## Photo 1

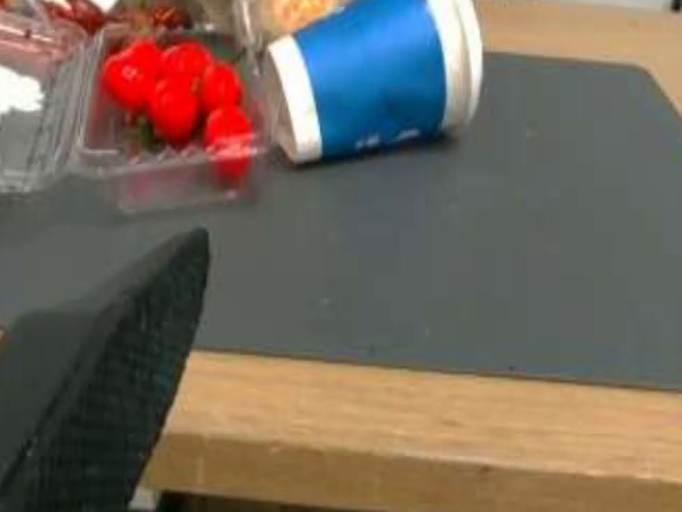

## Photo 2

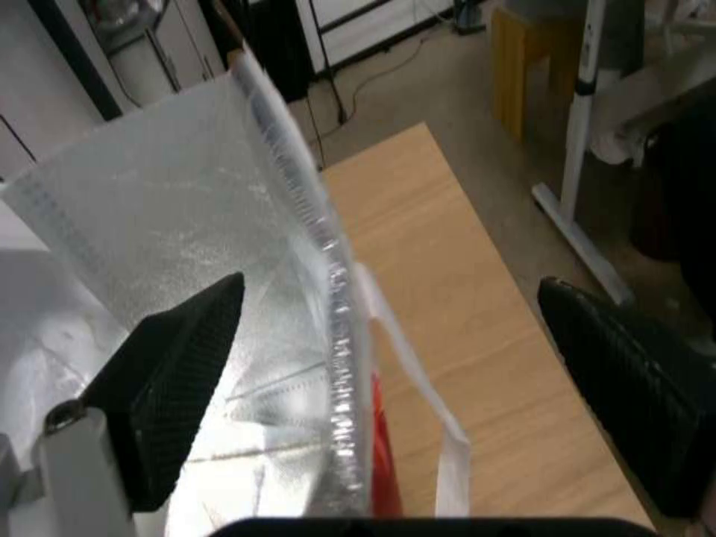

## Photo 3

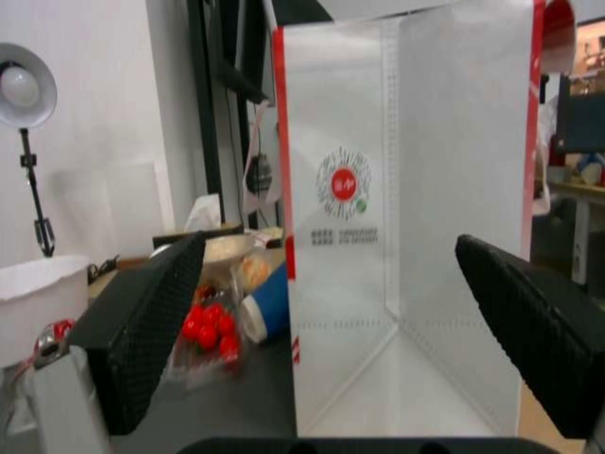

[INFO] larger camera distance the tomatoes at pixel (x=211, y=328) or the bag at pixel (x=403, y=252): The tomatoes
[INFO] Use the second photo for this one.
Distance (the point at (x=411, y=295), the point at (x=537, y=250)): 42 in
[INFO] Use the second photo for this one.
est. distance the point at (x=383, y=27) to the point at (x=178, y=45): 54 in
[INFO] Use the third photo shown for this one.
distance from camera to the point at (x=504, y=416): 10 in
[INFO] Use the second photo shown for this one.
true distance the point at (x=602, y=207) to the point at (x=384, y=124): 45 in
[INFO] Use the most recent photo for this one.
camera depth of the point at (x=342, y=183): 10 in
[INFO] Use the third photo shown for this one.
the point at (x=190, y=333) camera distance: 18 in
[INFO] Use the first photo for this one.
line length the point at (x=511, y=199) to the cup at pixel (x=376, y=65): 4 in
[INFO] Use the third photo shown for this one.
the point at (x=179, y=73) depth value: 37 in
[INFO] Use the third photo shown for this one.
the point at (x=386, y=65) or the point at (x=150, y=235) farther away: The point at (x=150, y=235)
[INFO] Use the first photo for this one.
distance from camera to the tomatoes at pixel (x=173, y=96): 16 in
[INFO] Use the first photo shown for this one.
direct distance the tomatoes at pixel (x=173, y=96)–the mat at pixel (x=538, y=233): 9 in
